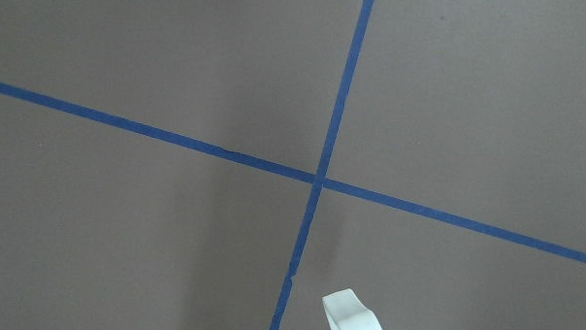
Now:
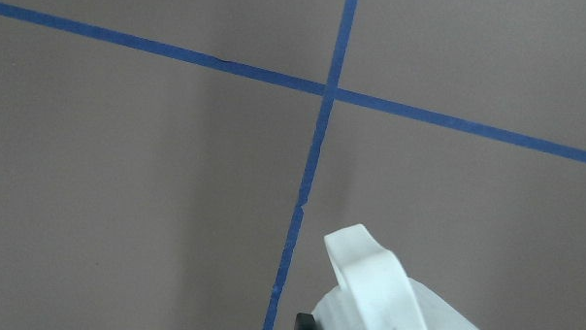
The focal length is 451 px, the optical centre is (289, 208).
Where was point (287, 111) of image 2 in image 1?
[282, 195]
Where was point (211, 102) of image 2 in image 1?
[215, 185]
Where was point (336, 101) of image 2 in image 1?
[323, 188]
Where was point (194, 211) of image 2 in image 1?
[195, 278]
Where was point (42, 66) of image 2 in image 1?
[66, 148]
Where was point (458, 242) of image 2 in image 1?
[424, 310]
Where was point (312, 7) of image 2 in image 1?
[306, 110]
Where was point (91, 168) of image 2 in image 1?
[105, 238]
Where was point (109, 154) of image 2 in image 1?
[121, 227]
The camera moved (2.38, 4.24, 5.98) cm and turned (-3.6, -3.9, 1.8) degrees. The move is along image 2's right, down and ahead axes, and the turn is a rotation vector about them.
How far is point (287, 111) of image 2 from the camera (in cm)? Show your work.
Same point in image 1: (282, 195)
Lens distortion: small
Corrected for the turn = (282, 195) rotated by (3.6, 3.9, -1.8) degrees = (312, 166)
Parallax in y = 166 - 111 = 55 px
Pixels from centre = 166 - 208 = -42 px
Depth = (focal length * move down - pixels from centre * move ahead) / parallax = (451 * 4.24 - (-42) * 5.98) / 55 = (1912.24 - (-251.16)) / 55 = 2163.4 / 55 = 39.3 cm
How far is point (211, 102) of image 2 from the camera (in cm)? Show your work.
Same point in image 1: (215, 185)
Lens distortion: small
Corrected for the turn = (215, 185) rotated by (3.6, 3.9, -1.8) degrees = (245, 159)
Parallax in y = 159 - 102 = 57 px
Pixels from centre = 159 - 208 = -49 px
Depth = (focal length * move down - pixels from centre * move ahead) / parallax = (451 * 4.24 - (-49) * 5.98) / 57 = (1912.24 - (-293.02)) / 57 = 2205.26 / 57 = 38.7 cm
